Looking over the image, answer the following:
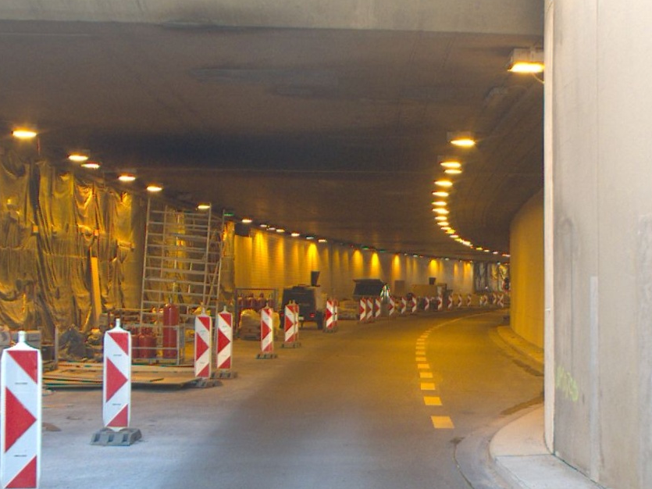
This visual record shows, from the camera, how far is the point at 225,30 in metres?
14.7

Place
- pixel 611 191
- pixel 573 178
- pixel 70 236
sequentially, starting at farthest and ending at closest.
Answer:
pixel 70 236 → pixel 573 178 → pixel 611 191

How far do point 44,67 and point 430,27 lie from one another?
577 cm

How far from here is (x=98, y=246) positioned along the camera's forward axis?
107ft

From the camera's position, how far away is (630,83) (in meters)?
9.43

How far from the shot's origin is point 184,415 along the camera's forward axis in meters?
16.5

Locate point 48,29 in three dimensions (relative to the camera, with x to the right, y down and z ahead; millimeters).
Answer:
(-3209, -2365, 14743)

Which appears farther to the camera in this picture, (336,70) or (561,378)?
(336,70)

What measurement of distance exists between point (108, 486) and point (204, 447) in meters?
2.85

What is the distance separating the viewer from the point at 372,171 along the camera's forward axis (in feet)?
104

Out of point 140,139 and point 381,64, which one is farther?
point 140,139

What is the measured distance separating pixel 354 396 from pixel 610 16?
10.9m

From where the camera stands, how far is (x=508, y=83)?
17835 mm

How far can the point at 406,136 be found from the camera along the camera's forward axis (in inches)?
958

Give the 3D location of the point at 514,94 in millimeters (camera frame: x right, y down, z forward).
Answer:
(2815, -2118, 18928)

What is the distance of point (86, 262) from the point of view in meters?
31.4

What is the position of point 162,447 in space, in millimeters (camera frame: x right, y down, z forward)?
(-1770, 2077, 13471)

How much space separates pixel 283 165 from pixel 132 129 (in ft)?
23.8

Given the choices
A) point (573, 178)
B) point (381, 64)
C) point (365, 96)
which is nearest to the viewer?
point (573, 178)

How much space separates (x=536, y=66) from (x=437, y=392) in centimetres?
722

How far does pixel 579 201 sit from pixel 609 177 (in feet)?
3.90

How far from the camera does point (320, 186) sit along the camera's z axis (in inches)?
1444

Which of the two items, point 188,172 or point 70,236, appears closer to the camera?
point 70,236
